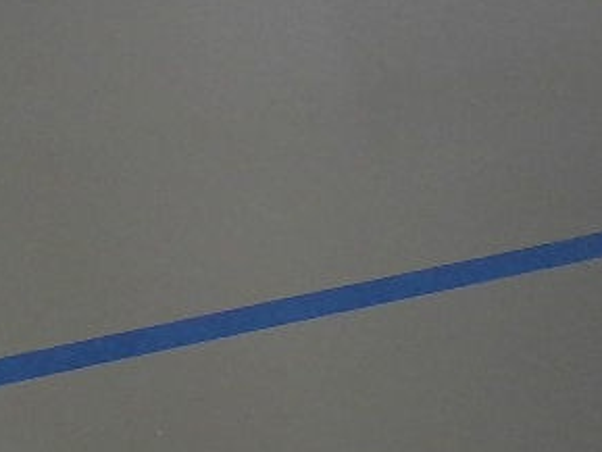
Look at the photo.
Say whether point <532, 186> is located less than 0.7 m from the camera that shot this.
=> Yep.
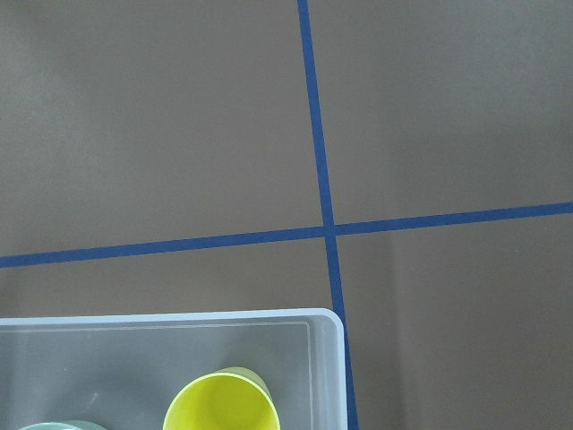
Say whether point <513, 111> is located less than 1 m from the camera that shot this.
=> Yep.
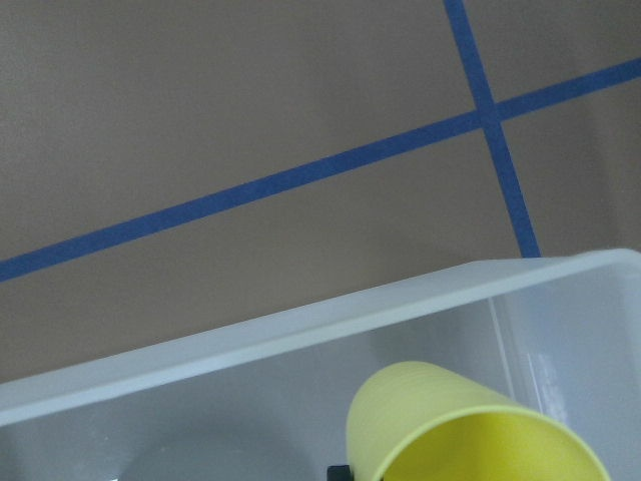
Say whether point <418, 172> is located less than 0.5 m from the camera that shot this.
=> Yep.
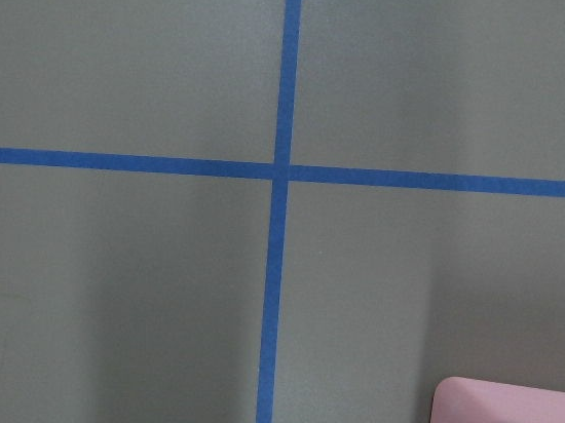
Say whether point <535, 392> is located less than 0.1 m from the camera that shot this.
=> Nope.
